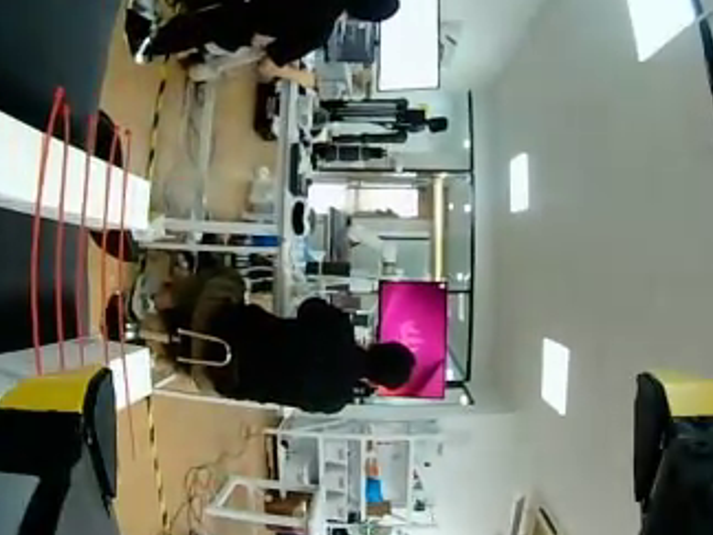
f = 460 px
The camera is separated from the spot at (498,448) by 471 cm.
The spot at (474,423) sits 476 cm from the camera.
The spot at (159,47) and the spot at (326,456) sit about 409 cm from each other.
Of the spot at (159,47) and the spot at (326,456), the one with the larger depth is the spot at (326,456).
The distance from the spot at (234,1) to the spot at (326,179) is 416 cm.
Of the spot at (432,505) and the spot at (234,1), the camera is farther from the spot at (432,505).
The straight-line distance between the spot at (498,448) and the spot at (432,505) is 96 cm.
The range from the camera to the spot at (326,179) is 569 cm.
